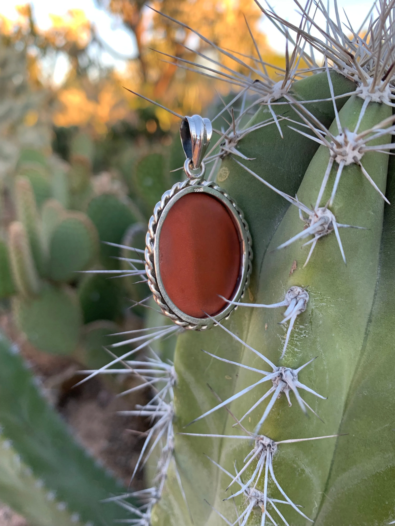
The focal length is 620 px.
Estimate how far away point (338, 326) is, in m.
0.124
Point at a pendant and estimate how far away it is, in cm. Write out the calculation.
Location: (197, 241)
Opposite edges: (195, 115), (198, 330)
Size in pixels = sqrt((198 - 195)^2 + (330 - 115)^2) = 215 px
Physical size ≈ 4.5 cm
Distance from the camera = focal length * physical size / size in pixels = 620 * 4.5 / 215 = 13.0 cm
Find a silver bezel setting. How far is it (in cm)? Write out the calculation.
Location: (154, 252)
Opposite edges: (188, 329), (196, 179)
Size in pixels = sqrt((196 - 188)^2 + (329 - 179)^2) = 150 px
Physical size ≈ 3.1 cm
Distance from the camera = focal length * physical size / size in pixels = 620 * 3.1 / 150 = 12.8 cm
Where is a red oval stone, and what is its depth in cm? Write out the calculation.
Location: (199, 254)
Opposite edges: (197, 193), (201, 316)
Size in pixels = sqrt((201 - 197)^2 + (316 - 193)^2) = 123 px
Physical size ≈ 2.6 cm
Distance from the camera = focal length * physical size / size in pixels = 620 * 2.6 / 123 = 13.1 cm
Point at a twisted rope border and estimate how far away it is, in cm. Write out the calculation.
Location: (151, 242)
Opposite edges: (174, 321), (197, 179)
Size in pixels = sqrt((197 - 174)^2 + (321 - 179)^2) = 144 px
Physical size ≈ 3.0 cm
Distance from the camera = focal length * physical size / size in pixels = 620 * 3.0 / 144 = 12.9 cm
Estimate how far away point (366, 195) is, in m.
0.123
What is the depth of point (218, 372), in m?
0.152
